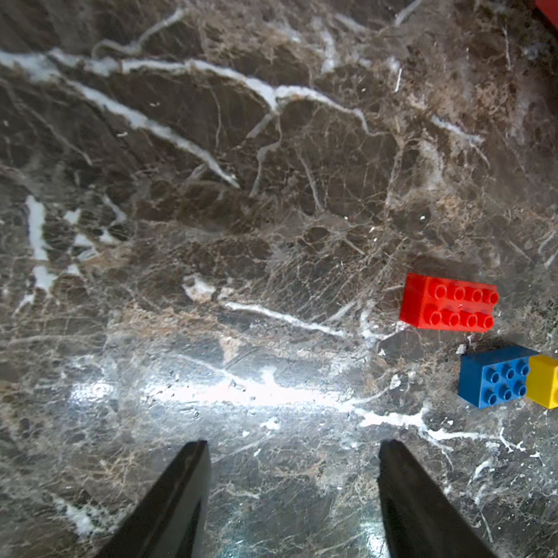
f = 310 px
- Can you tell which is nearer the fingertips, the red studded plastic brick at (447, 305) or the blue brick at (484, 386)?
Options: the red studded plastic brick | the blue brick
- the red studded plastic brick
- how much further forward from the fingertips to the yellow brick at (549, 378)
Options: 4.4 inches | 2.1 inches
- 4.4 inches
- Please report the left/right offset of the yellow brick at (549, 378) from the gripper.
Options: right 7.4 inches | left 7.4 inches
- right 7.4 inches
